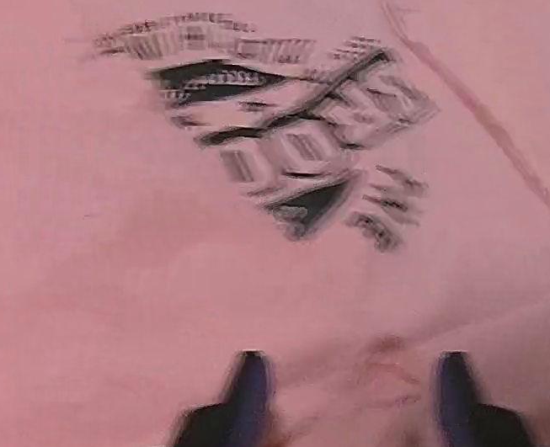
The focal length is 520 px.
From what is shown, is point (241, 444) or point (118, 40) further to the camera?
point (118, 40)

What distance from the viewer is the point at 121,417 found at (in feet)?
0.501

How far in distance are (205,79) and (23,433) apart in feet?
0.561

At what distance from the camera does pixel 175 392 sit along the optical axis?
0.159 m

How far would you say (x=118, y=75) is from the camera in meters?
0.237

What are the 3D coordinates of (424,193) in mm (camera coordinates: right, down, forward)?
(63, -13, 213)

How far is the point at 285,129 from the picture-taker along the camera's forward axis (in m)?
0.225

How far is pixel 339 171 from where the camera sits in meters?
0.215

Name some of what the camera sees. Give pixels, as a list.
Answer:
- pink T-shirt (216, 199)

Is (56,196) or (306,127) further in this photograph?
(306,127)

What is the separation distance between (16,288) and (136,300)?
0.047 meters

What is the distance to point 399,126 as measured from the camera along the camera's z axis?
234 millimetres

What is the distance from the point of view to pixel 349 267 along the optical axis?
0.618 feet

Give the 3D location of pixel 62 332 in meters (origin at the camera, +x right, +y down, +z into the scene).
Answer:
(-0.074, 0.036, 0.166)

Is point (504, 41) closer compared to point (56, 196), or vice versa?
point (56, 196)

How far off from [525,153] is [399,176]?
7.1cm

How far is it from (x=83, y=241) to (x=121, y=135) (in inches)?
2.10

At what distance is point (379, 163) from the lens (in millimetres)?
219
